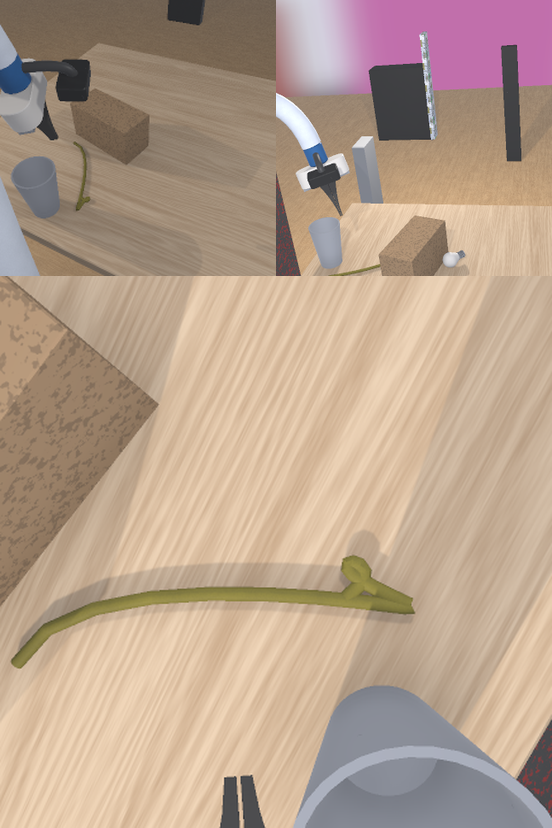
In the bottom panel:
What is the distance between the camera and the cup near (418,815) in mm? About 228 millimeters
Give the depth of pixel (26,561) relative to the camera. I need it in mm. About 254 millimeters
What's the depth to pixel (8,370) in mm? About 164 millimeters
What distance is pixel (352,418) from the camera at in mm? About 249 millimeters
How far away does pixel (410,631) sit from the point where this was shot in mm? About 248 millimeters
Between the cup near (418,815) and pixel (26,561), how far is it in mm? About 205 millimeters
